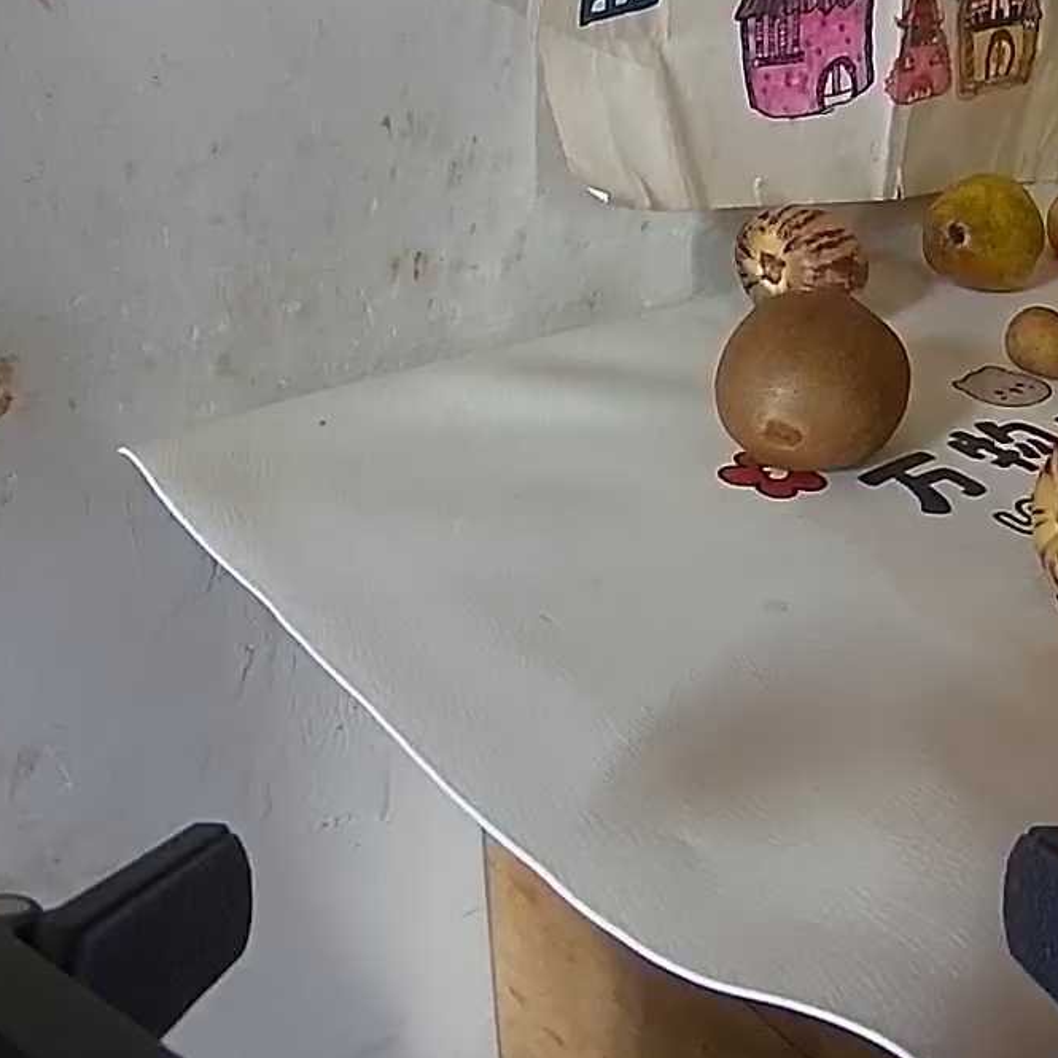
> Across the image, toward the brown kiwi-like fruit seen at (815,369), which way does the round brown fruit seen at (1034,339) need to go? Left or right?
Left.
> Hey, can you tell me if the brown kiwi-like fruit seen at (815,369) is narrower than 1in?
No.
